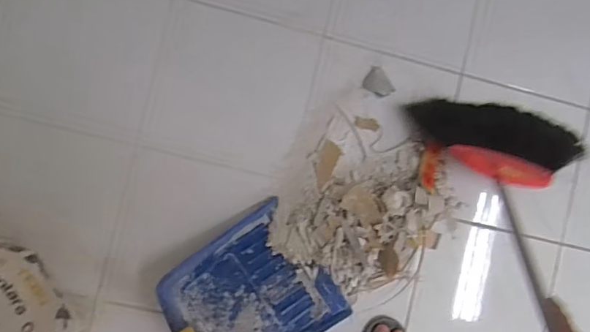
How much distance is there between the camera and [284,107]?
980 millimetres

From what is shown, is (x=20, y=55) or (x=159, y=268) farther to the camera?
(x=20, y=55)

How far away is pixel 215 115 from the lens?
0.984 meters

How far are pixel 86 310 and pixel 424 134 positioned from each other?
740mm

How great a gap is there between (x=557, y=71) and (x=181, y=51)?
838 mm

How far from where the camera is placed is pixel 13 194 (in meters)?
0.976

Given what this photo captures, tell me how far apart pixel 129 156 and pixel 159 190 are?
3.37 inches

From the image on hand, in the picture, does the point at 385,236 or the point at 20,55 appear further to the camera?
the point at 20,55

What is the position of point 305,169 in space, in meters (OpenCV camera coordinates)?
(0.022, 0.007, 0.951)

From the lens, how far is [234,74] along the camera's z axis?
0.995 meters

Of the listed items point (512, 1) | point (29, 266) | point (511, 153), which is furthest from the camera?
point (512, 1)

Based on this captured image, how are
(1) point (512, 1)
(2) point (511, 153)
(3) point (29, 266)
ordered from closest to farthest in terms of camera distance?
(3) point (29, 266), (2) point (511, 153), (1) point (512, 1)

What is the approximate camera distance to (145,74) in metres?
0.964

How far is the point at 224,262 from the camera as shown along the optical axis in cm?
93.4

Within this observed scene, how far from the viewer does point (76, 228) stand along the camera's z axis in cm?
94.7

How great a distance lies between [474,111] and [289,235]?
0.450 m

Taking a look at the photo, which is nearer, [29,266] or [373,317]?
[29,266]

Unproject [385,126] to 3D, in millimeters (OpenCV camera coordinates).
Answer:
(190, -82, 965)

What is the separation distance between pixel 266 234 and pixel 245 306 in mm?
144

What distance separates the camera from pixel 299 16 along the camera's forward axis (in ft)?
3.290

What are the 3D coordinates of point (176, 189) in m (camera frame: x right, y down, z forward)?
(-0.234, 0.047, 0.967)

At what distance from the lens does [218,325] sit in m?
0.912

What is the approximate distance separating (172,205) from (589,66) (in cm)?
97.2
